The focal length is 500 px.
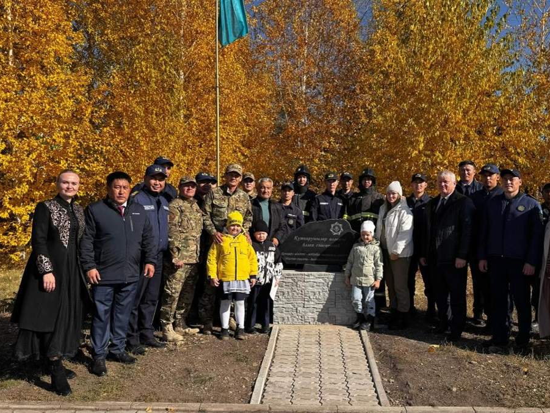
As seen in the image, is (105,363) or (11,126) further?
(11,126)

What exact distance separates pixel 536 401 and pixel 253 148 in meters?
17.0

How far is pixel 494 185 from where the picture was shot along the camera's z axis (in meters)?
6.72

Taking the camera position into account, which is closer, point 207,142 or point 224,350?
point 224,350

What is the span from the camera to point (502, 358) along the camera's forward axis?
18.4 feet

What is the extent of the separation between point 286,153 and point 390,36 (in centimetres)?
697

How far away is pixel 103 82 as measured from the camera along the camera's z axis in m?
18.2

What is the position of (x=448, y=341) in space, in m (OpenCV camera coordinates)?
(2.22, 1.72, 6.31)

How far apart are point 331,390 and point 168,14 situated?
52.7ft

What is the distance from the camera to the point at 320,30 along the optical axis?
77.2ft

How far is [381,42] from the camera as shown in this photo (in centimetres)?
1908

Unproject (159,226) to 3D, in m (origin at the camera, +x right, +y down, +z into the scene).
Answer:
(-1.36, 0.23, 6.03)

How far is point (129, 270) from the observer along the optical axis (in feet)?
17.4

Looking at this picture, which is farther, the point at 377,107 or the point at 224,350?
the point at 377,107

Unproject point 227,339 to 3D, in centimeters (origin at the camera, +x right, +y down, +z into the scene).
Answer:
(-60, 170, 651)

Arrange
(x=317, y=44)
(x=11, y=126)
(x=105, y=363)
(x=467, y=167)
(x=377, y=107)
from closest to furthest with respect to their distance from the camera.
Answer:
1. (x=105, y=363)
2. (x=467, y=167)
3. (x=11, y=126)
4. (x=377, y=107)
5. (x=317, y=44)

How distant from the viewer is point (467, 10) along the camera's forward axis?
12.3 meters

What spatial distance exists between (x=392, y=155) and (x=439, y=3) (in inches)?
156

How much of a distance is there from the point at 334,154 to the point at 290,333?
16.0 meters

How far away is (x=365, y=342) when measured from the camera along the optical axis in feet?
20.1

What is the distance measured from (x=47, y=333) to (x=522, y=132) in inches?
438

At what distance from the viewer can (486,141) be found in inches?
480

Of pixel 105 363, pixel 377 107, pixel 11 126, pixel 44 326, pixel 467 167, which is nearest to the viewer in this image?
pixel 44 326
